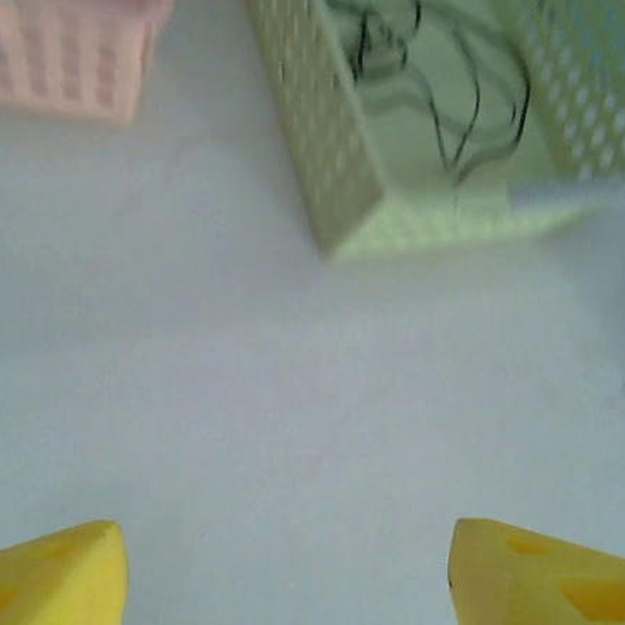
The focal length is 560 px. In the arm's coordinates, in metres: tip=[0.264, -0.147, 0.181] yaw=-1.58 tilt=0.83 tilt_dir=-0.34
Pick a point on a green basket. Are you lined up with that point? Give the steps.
Green basket: pixel (321, 155)
Spot straight below the gripper: (162, 538)
Error right in the image ~ 0.061 m
Error up in the image ~ 0.179 m
Image right, in the arm's axes = (cos(yaw), sin(yaw)) = (cos(-1.58), sin(-1.58)) = (-0.009, -1.000)
Image up, in the arm's axes = (-sin(yaw), cos(yaw)) = (1.000, -0.009)
Move = error right * image right + error up * image up = 0.061 * (-0.009, -1.000) + 0.179 * (1.000, -0.009) = (0.178, -0.063) m
Target = tip + move = (0.264, -0.147) + (0.178, -0.063) = (0.442, -0.210) m
Length of the move = sqrt(0.178**2 + (-0.063)**2) = 0.189 m
Lined up (within 0.02 m)? 0.189 >= 0.02, so no
